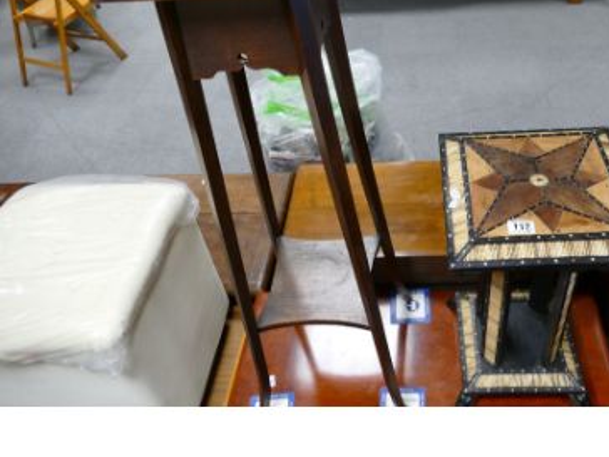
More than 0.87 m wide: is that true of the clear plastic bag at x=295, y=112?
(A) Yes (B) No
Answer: B
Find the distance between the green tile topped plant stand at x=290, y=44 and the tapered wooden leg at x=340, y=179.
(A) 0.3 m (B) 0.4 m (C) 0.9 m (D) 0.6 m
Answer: A
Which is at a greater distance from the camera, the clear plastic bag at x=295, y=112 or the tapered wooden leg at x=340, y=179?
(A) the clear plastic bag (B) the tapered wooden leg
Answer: A
